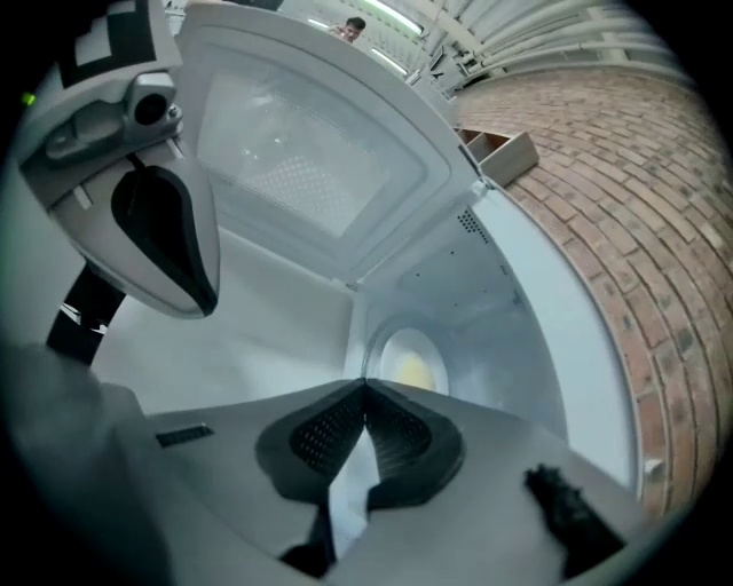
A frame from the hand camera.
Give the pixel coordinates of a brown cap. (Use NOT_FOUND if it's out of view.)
NOT_FOUND
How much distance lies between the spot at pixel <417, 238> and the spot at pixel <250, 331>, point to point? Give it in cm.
22.8
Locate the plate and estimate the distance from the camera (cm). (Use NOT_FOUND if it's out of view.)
<412, 366>, 23.0 cm
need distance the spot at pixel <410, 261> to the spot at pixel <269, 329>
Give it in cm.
19.9
